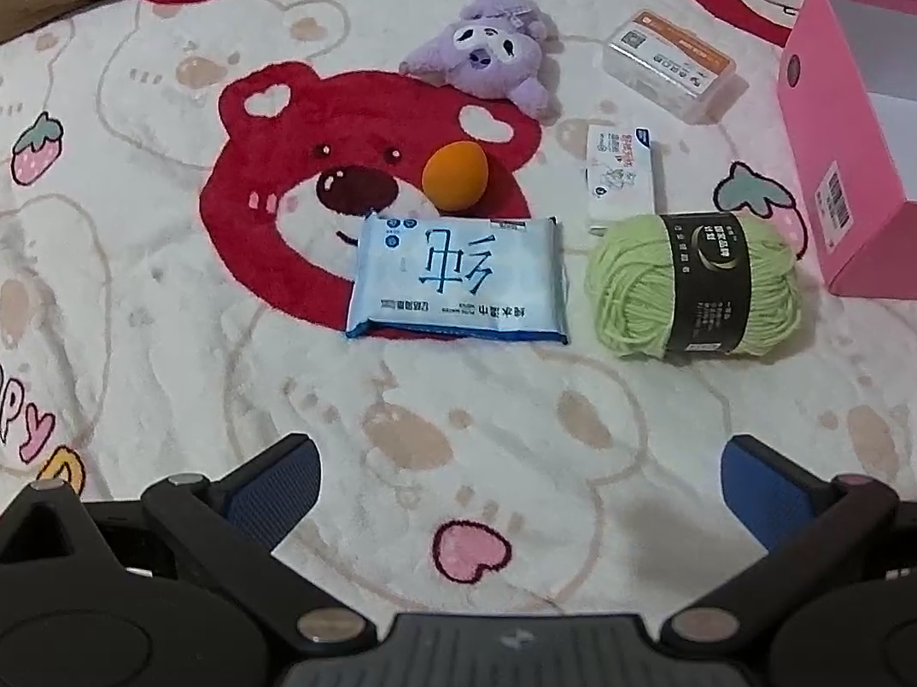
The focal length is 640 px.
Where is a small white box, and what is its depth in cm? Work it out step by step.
Location: (617, 152)
Opposite edges: (586, 180), (652, 176)
Size in pixels = sqrt((652 - 586)^2 + (180 - 176)^2) = 66 px
True size: about 4.3 cm
Distance = focal length * true size / size in pixels = 640 * 4.3 / 66 = 41.7 cm
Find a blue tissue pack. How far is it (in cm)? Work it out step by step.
Location: (489, 279)
Opposite edges: (356, 275), (562, 280)
Size in pixels = sqrt((562 - 356)^2 + (280 - 275)^2) = 206 px
True size: about 12.0 cm
Distance = focal length * true size / size in pixels = 640 * 12.0 / 206 = 37.3 cm
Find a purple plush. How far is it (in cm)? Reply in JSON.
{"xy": [485, 55], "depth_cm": 42.8}
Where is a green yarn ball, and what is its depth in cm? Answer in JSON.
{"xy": [627, 283], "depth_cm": 32.0}
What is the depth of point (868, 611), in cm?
5.6
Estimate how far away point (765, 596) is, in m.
0.062
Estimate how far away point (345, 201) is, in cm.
40.0
